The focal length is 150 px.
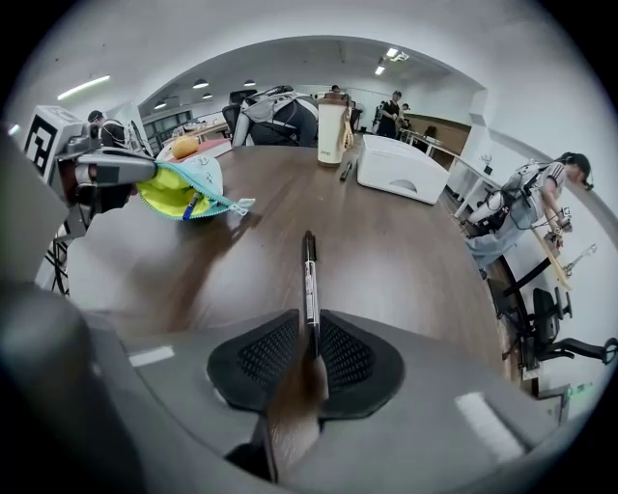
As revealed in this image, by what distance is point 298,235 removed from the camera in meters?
0.20

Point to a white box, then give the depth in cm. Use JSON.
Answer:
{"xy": [401, 166], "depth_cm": 25.6}

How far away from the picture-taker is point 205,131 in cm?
171.8

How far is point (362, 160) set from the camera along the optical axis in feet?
0.96

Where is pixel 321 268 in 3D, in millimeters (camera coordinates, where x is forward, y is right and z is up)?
(164, 14, -30)

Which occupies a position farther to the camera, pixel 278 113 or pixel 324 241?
pixel 278 113

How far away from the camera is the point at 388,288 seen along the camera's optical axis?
148mm

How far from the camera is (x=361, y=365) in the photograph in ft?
0.19

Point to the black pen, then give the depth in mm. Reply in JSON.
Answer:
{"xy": [310, 279], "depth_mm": 146}

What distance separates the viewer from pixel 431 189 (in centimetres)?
26.1

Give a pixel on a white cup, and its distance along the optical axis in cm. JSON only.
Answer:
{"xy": [332, 131], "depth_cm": 30.7}

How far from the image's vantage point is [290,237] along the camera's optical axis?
195mm

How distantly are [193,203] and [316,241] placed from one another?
20.2cm

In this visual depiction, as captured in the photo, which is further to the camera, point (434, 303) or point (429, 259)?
point (429, 259)

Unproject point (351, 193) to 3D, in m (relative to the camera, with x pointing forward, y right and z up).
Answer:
(0.284, 0.087, 0.100)

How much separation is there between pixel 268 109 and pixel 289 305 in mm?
1325

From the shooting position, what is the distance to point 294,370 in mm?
96

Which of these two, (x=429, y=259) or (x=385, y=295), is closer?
(x=385, y=295)

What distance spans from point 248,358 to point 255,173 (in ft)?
1.26
